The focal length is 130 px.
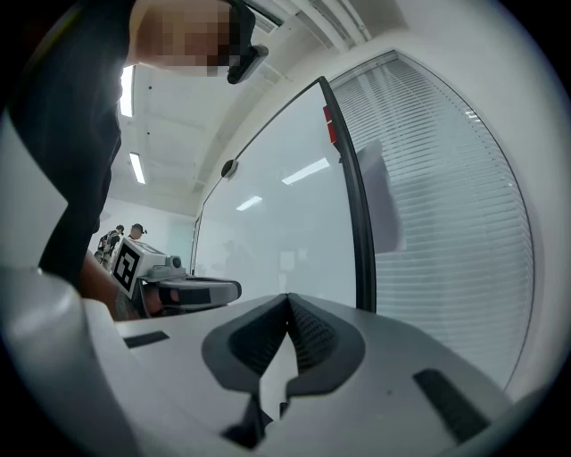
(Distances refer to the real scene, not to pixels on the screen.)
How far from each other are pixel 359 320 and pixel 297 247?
6.40 inches

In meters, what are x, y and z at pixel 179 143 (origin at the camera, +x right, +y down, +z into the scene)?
(-2.343, -1.886, 2.206)

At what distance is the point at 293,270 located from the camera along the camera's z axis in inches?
8.60

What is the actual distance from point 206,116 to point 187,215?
331.9cm

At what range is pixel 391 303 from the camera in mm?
119

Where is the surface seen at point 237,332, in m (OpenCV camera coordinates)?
(-0.023, 0.049, 0.052)

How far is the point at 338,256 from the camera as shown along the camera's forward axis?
0.547 feet

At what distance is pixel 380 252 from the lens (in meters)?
0.140

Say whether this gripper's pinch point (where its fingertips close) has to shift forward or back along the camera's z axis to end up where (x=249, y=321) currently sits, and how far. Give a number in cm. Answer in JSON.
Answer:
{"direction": "back", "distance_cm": 4.5}

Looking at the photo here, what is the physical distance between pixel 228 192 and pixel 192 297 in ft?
1.706

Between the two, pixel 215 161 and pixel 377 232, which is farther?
pixel 215 161

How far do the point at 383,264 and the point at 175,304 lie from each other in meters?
0.251

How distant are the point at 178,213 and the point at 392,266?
205.70 inches

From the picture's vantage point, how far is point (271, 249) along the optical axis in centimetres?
27.3

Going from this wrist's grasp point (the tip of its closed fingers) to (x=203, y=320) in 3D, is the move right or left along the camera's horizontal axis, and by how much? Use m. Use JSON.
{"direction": "left", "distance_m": 0.036}

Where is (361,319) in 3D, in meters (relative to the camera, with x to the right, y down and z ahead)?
(0.045, 0.053, 0.064)

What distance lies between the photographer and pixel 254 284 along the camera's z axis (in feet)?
0.975

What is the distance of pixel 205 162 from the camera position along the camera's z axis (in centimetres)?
292.2

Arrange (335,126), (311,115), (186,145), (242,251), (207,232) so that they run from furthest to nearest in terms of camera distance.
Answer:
(186,145)
(207,232)
(242,251)
(311,115)
(335,126)

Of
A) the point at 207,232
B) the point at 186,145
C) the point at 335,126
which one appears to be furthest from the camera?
the point at 186,145

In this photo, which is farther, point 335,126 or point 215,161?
point 215,161

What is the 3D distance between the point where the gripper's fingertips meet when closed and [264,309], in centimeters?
2.7

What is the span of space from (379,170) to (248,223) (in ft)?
1.067

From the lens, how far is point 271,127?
1.259 feet

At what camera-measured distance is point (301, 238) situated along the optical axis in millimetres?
220

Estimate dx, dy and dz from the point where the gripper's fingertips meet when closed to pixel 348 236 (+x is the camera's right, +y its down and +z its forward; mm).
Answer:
(86, -44, 55)
